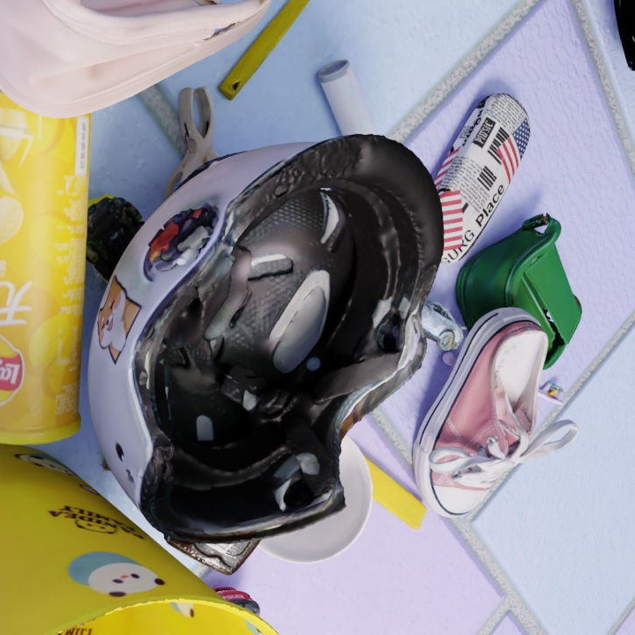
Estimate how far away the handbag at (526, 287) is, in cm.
78.9
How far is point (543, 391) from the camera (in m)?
0.82
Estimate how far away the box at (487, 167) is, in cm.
72.6
